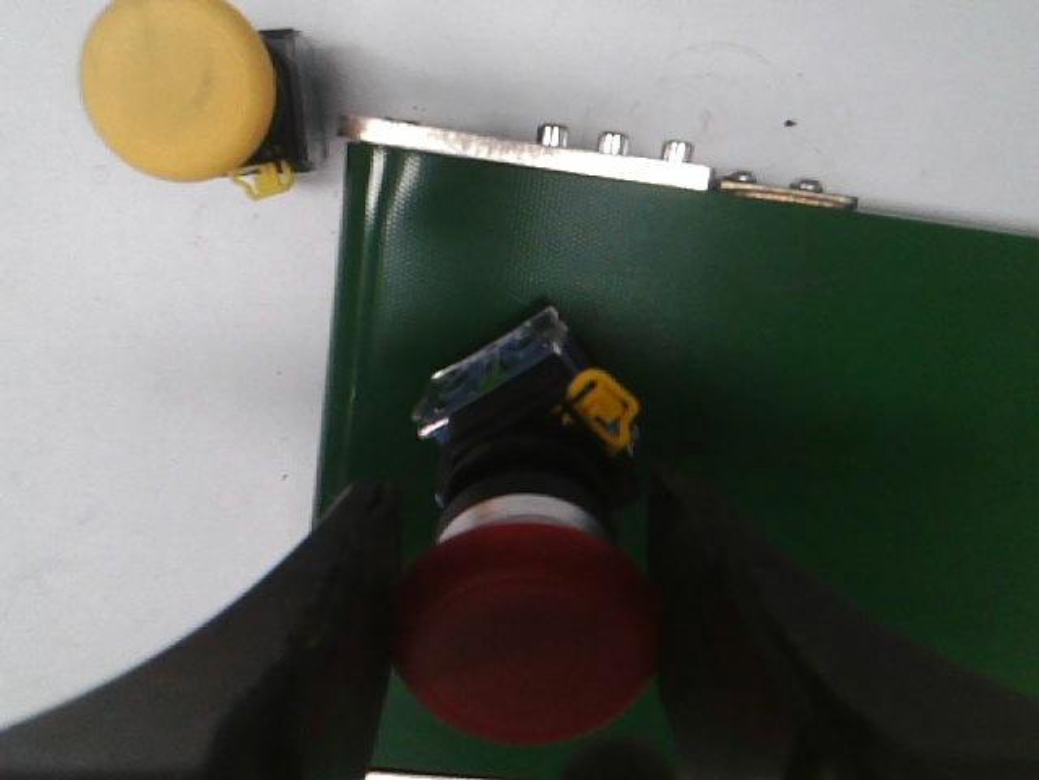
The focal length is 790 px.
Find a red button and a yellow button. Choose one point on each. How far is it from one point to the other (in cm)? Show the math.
Red button: pixel (528, 618), depth ≈ 11.0 cm
Yellow button: pixel (179, 72), depth ≈ 15.9 cm
Difference across the image ≈ 11.5 cm
Depth difference = 15.9 − 11.0 = 4.9 cm
Distance = √(difference across the image² + depth difference²) = √(11.5² + 4.9²) = 12.5 cm
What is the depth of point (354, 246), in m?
0.176
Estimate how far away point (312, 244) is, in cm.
24.0
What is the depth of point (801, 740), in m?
0.071
